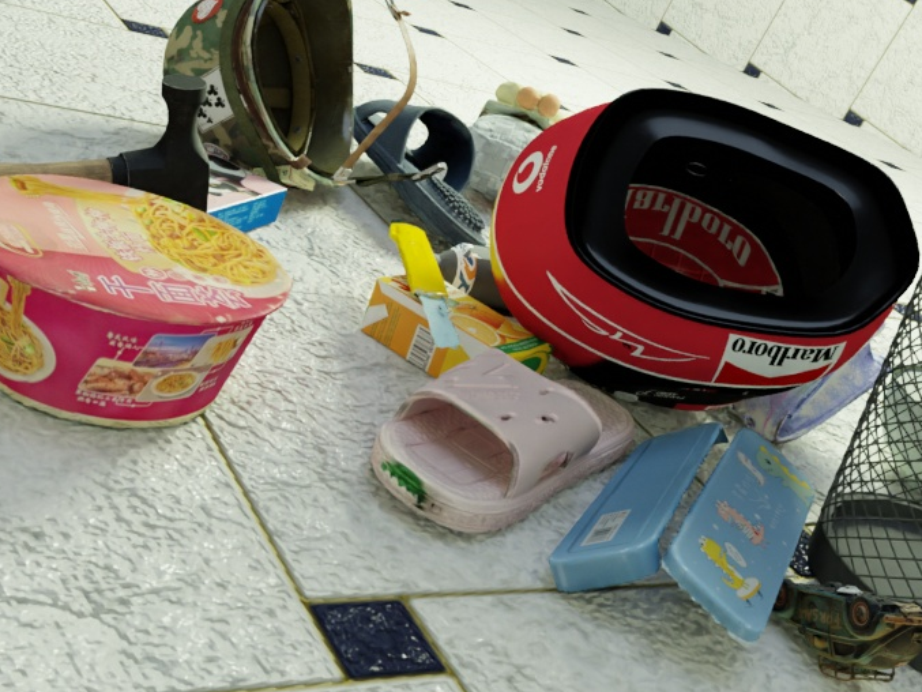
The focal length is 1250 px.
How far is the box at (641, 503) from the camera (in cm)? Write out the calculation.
Endpoints: (552, 553), (770, 613)
True span ≈ 12.8 cm
Apparent span = √((770 − 552)² + (613 − 553)²) = 226 px
Depth = focal length × true span ÷ apparent span = 1250 × 12.8 ÷ 226 = 70.8 cm
